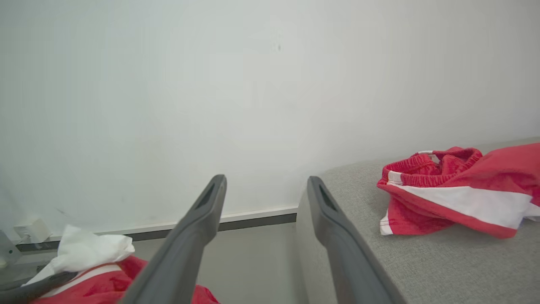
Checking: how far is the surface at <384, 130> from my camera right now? 64.0 cm
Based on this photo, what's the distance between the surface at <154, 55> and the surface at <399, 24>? 64.7 cm
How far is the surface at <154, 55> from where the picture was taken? 54.1 cm
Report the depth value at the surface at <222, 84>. 57.7 cm
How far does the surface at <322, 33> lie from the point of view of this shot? 52.5 cm
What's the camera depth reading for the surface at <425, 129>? 64.0 cm
